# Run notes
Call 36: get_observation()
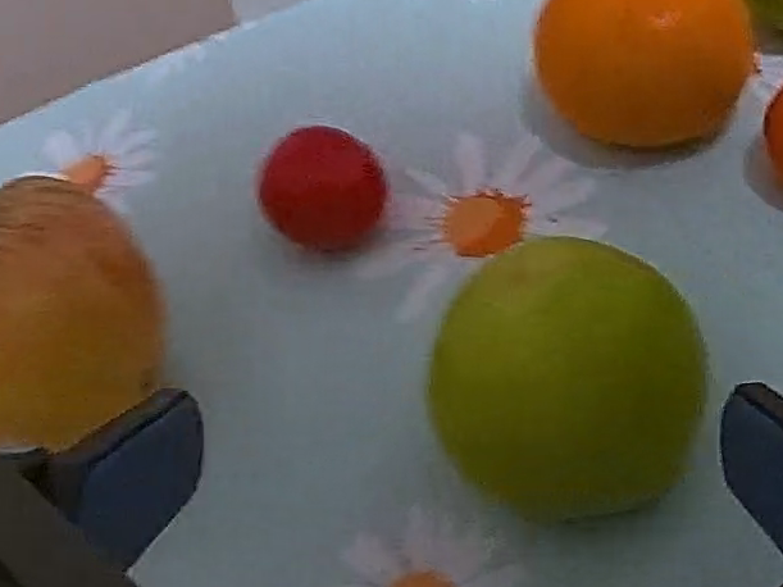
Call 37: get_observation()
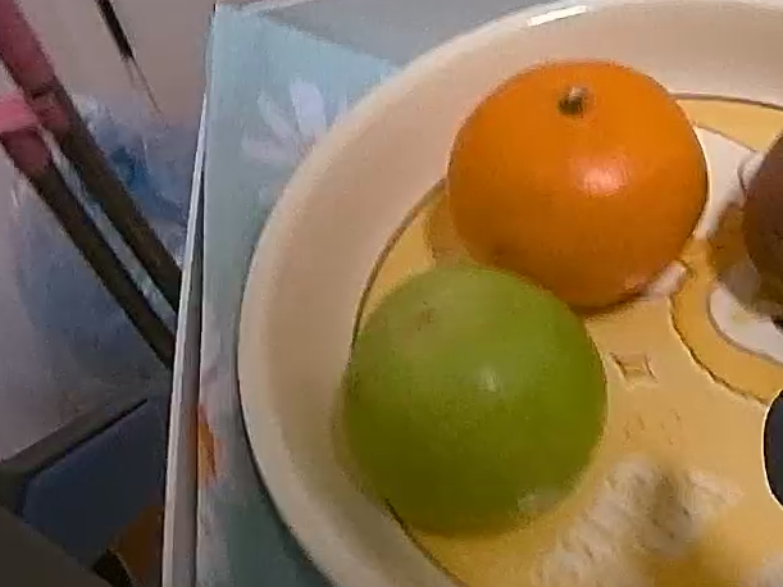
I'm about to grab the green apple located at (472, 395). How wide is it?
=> About 0.054 m
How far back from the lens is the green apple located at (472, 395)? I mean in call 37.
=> About 0.176 m
